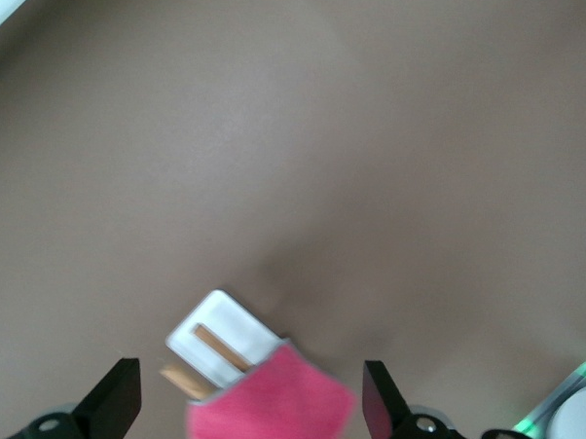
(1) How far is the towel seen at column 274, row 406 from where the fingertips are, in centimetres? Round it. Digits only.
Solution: 31
